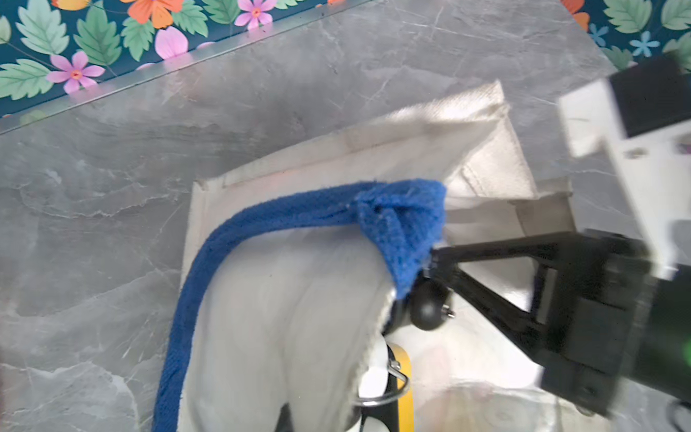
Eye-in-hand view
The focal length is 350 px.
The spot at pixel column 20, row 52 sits 354 millimeters from the camera.
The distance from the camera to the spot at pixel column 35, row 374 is 300 millimeters.
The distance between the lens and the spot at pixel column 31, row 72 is 375 millimeters.
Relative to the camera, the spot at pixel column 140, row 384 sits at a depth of 312 millimeters.
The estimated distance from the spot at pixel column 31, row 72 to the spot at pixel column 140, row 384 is 362 millimeters.
